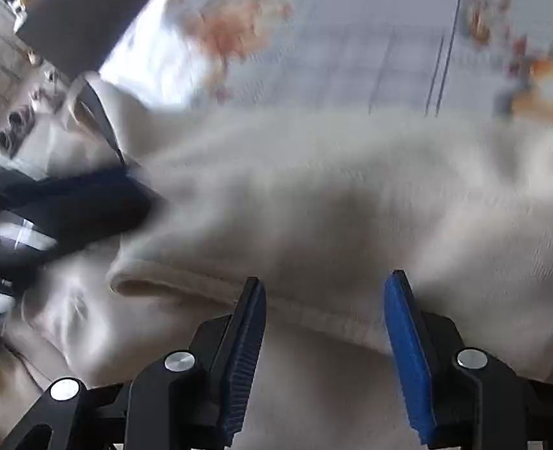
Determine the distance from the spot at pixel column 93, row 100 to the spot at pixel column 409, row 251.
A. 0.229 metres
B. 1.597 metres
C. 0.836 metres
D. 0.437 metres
A.
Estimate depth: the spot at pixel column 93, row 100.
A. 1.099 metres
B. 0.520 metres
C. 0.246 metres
C.
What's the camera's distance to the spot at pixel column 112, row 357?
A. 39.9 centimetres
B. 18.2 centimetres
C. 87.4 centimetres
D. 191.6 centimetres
B.
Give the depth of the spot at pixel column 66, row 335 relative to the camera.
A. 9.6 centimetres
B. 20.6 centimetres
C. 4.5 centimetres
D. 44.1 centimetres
B.
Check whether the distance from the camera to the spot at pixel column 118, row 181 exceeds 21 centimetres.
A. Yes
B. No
B.
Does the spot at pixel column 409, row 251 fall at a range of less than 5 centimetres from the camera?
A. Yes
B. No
B.
